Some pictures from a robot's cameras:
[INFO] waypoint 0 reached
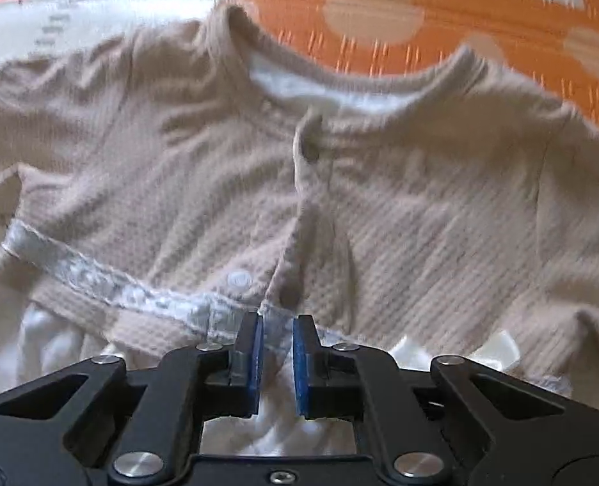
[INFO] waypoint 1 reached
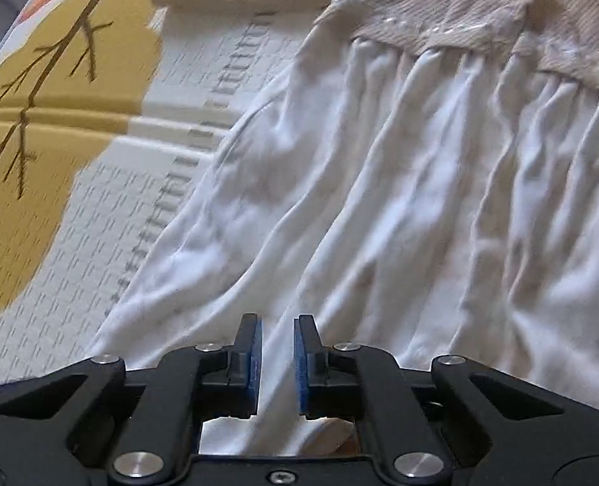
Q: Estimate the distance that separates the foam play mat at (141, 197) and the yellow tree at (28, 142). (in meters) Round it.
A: 0.18
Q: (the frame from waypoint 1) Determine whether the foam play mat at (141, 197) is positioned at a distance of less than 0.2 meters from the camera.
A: no
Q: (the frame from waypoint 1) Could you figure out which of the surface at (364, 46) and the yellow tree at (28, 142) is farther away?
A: yellow tree at (28, 142)
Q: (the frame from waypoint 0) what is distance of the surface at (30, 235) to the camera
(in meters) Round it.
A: 0.19
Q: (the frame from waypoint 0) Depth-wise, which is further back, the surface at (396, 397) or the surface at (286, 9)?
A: surface at (286, 9)
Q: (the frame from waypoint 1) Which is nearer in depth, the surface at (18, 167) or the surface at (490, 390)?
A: surface at (490, 390)
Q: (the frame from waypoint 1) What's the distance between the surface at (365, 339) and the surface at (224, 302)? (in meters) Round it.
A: 0.08
